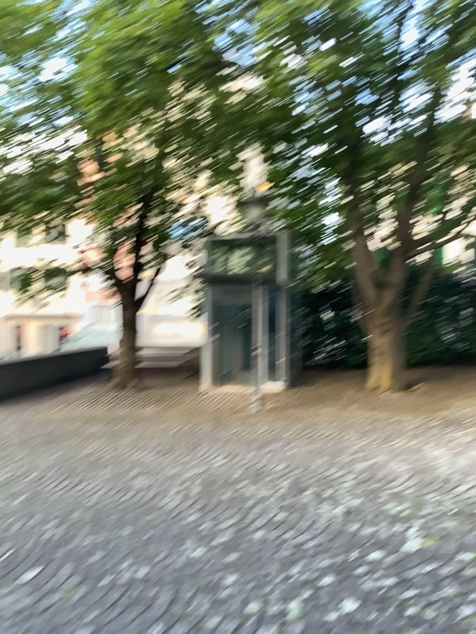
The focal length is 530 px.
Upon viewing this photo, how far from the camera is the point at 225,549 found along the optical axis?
3.22 meters

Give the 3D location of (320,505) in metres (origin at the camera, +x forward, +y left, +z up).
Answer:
(3.82, -0.60, -1.42)

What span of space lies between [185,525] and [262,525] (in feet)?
1.76

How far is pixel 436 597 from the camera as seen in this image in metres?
2.49

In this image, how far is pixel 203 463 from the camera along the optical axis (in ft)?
15.9

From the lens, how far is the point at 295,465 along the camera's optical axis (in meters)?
4.62

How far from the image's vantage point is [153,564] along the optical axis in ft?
10.1

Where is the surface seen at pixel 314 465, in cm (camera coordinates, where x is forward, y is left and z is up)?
(458, -68, -136)

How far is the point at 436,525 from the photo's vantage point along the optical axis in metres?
3.32

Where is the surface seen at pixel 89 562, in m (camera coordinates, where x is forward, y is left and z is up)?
(3.17, 0.89, -1.52)

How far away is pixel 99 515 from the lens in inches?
154

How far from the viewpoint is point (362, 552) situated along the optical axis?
10.1 feet

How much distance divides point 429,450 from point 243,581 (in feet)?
8.24

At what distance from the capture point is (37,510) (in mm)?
4102
